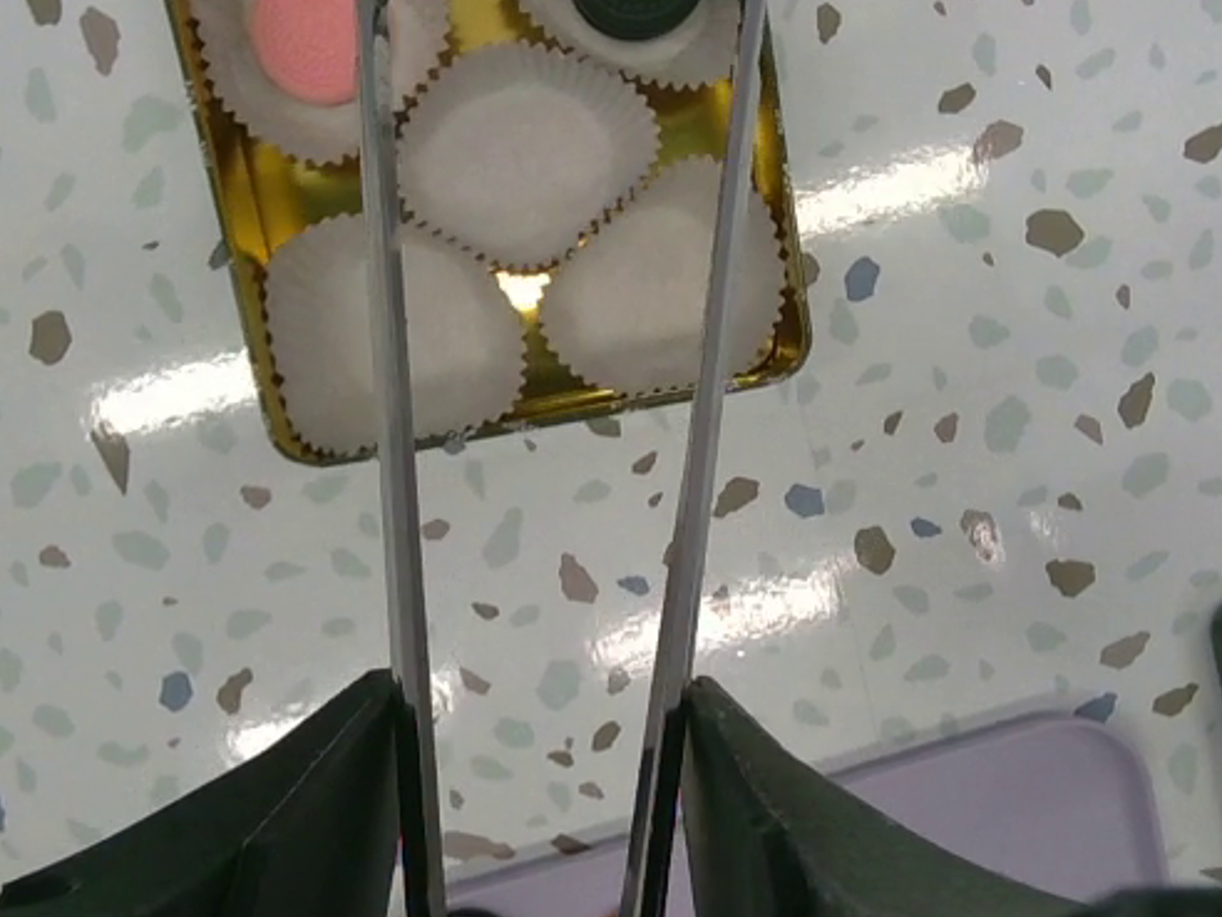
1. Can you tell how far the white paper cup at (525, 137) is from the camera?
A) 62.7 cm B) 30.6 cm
B) 30.6 cm
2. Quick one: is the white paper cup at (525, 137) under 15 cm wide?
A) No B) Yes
B) Yes
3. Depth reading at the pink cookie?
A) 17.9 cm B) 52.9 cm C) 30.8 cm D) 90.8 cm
C) 30.8 cm
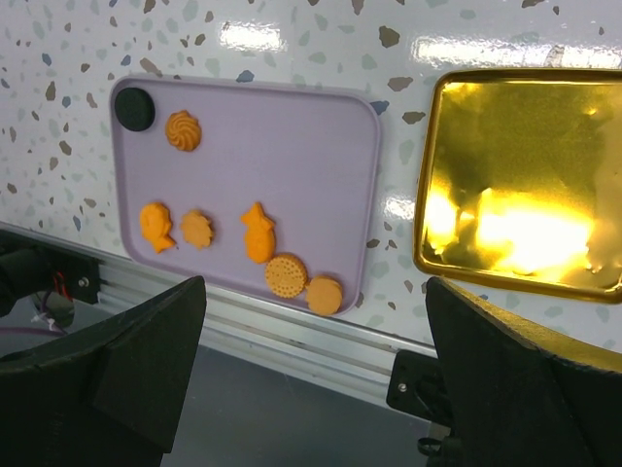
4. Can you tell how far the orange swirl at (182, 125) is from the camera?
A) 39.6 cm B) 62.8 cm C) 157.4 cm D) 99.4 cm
A) 39.6 cm
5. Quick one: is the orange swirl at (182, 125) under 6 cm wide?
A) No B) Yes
B) Yes
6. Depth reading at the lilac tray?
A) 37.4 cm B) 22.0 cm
A) 37.4 cm
